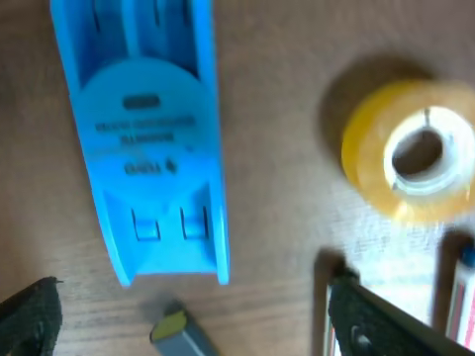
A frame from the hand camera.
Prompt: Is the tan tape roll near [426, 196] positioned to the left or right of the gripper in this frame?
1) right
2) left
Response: 1

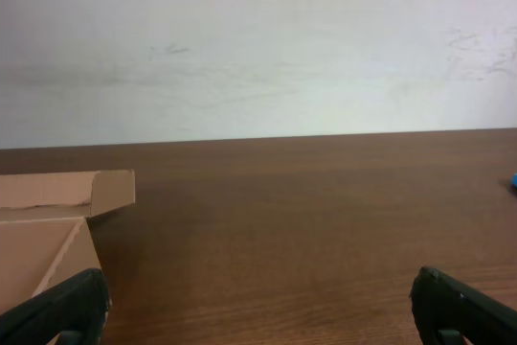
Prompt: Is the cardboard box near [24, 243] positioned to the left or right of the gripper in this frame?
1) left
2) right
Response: 1

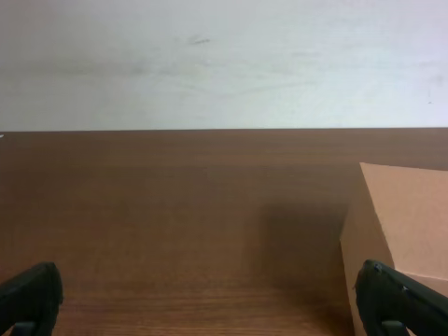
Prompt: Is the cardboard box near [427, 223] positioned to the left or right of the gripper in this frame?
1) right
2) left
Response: 1

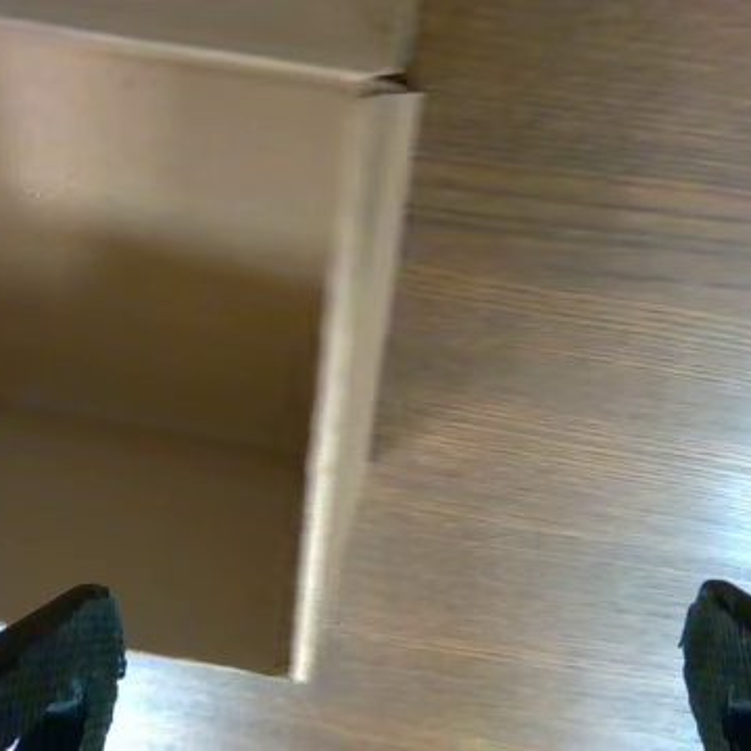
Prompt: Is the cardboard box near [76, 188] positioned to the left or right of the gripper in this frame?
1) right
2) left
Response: 2

